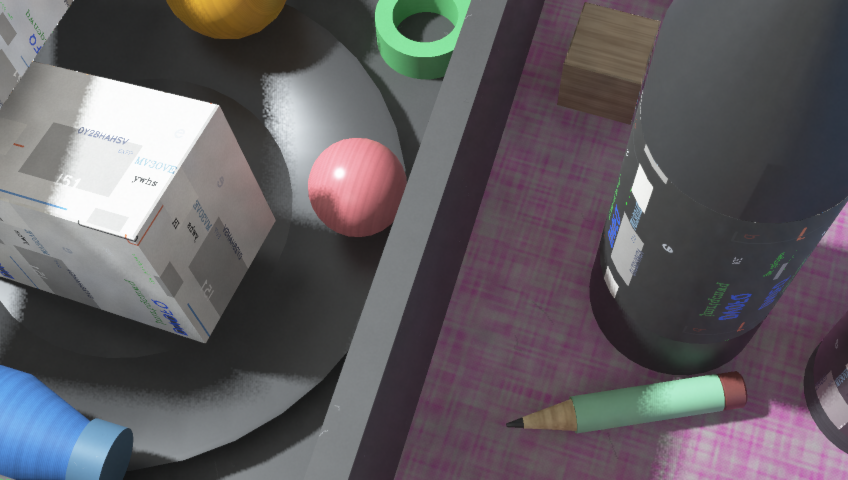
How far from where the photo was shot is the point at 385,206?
0.473 m

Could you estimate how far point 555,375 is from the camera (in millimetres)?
489

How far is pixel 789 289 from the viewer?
0.503 meters

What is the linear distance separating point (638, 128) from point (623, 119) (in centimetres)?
16.8

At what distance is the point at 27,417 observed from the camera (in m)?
0.423

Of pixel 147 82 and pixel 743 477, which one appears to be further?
pixel 147 82

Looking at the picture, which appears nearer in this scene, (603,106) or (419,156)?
(419,156)

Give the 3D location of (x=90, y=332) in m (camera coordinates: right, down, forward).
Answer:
(-0.146, 0.041, 0.494)

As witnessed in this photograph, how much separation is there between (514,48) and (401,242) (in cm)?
14.6

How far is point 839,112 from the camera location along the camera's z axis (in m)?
0.307

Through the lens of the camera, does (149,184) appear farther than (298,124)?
No

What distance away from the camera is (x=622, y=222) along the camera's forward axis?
0.416 meters

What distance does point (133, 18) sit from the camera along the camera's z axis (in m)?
0.555

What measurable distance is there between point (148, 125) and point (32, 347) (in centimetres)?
12.9

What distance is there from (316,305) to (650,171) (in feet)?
0.583

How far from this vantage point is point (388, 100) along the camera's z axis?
546mm

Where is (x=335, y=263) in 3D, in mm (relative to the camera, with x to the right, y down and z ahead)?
(-39, 10, 498)

